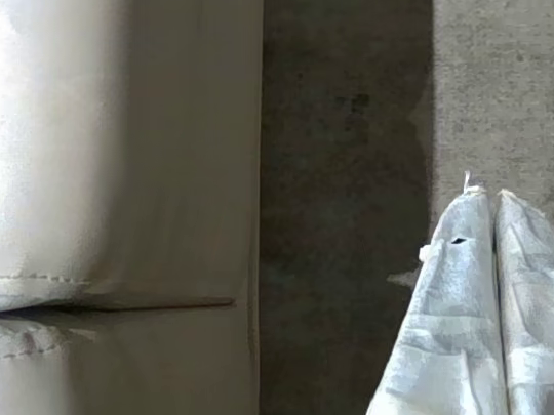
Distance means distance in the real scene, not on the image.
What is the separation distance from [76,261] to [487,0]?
1.687 ft

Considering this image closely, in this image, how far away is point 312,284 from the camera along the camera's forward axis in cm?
61.4

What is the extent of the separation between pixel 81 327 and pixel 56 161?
0.057 metres

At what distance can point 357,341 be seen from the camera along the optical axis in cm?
59.8

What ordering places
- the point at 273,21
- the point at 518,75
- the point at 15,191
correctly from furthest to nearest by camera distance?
the point at 273,21 → the point at 518,75 → the point at 15,191

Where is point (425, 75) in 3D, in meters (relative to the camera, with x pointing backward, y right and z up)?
(-0.619, 0.138, 0.124)

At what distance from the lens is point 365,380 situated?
592mm

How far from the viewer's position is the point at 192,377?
339 millimetres

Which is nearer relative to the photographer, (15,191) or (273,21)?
(15,191)

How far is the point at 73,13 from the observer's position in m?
0.231

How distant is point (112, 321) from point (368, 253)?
369 mm

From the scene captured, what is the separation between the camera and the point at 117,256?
0.246m

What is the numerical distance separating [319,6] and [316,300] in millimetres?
278

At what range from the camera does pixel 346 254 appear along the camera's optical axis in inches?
24.08

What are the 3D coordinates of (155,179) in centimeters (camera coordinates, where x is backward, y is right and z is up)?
(-26.3, -4.3, 1.0)

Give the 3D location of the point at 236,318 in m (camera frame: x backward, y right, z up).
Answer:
(-0.428, -0.024, -0.070)

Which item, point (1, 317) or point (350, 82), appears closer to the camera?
point (1, 317)

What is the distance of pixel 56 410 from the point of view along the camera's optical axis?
0.721 ft

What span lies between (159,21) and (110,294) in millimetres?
100

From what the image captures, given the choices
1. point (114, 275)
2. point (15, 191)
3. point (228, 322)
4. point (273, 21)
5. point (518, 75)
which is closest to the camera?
point (15, 191)

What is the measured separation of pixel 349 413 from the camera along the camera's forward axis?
1.940ft

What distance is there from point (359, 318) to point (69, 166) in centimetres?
41.4

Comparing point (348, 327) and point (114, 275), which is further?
point (348, 327)
